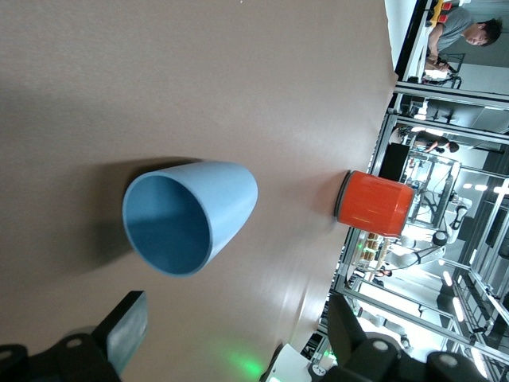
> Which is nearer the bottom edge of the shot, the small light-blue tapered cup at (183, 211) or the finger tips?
The finger tips are nearer the bottom of the shot than the small light-blue tapered cup at (183, 211).
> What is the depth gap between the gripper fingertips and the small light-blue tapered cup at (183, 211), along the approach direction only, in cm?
11.9 cm forward.
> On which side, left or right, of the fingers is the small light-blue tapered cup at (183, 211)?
Left for the small light-blue tapered cup at (183, 211).
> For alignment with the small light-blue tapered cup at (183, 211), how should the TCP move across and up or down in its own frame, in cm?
Go 5.7 cm left and 3.7 cm up.
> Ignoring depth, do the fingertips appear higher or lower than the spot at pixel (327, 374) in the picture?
In the picture, the fingertips appear higher than the spot at pixel (327, 374).
